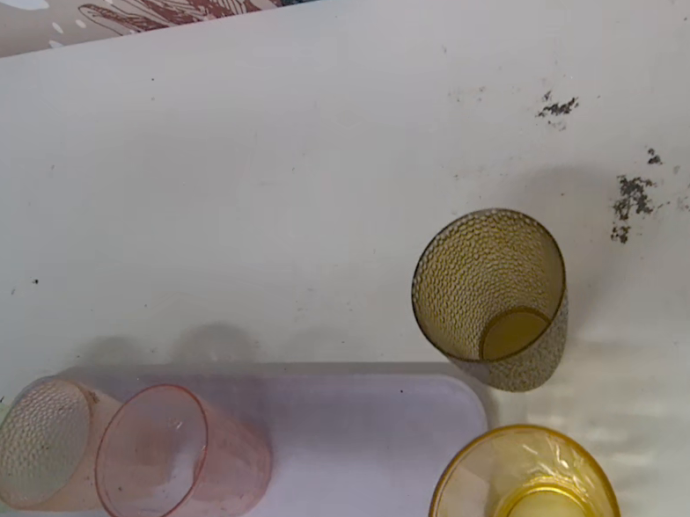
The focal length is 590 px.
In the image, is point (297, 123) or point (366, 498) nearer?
point (366, 498)

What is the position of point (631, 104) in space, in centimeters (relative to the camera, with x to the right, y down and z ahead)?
(20.0, -10.0, 39.4)

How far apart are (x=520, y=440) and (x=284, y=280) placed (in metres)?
0.245

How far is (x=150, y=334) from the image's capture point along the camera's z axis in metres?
0.496

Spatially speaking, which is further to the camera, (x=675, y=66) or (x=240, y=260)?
(x=240, y=260)

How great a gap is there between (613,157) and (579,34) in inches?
4.26

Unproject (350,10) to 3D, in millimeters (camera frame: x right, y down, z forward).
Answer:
(12, -200, 556)

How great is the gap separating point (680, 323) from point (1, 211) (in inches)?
24.02

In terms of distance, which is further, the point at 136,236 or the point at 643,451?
the point at 136,236

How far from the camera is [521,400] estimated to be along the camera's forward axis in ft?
1.119

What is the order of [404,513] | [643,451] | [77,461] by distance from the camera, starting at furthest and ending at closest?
[77,461]
[404,513]
[643,451]

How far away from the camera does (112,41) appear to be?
2.256 feet

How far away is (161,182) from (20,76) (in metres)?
0.269

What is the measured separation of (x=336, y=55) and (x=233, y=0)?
151mm

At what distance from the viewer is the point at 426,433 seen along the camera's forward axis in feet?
1.171

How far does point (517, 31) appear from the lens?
465 mm

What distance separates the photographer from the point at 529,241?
30.0 centimetres

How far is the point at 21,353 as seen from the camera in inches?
21.58

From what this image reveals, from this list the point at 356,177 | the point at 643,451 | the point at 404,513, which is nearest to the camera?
the point at 643,451

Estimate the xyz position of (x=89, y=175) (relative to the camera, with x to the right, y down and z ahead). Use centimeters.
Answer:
(-22.3, -6.6, 61.1)

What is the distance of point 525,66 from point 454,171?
0.096m

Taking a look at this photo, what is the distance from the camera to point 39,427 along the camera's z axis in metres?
0.414

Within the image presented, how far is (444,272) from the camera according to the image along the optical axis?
12.46 inches
